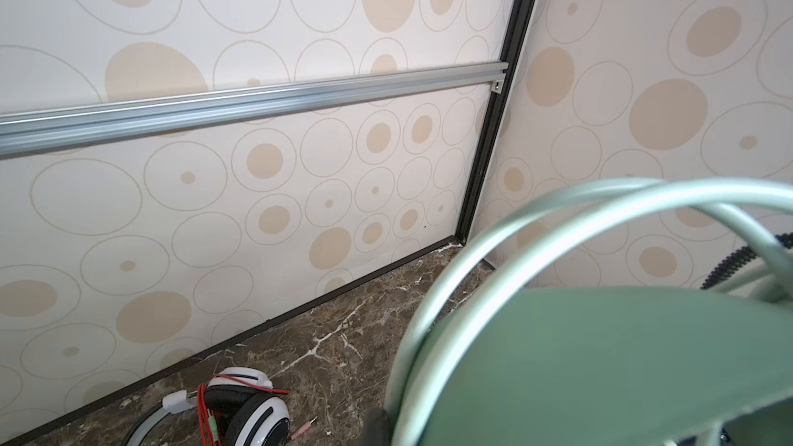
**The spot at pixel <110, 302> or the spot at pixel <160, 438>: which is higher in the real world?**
The spot at pixel <110, 302>

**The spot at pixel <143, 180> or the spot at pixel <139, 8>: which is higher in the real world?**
The spot at pixel <139, 8>

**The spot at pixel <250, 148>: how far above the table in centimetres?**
Roughly 34.1 cm

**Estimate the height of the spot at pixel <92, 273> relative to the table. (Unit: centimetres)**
Roughly 21.2 cm

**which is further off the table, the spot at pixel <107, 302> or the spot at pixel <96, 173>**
The spot at pixel <96, 173>

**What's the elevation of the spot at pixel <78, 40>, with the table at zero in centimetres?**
Roughly 48.2 cm

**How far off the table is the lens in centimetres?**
Roughly 57.4 cm

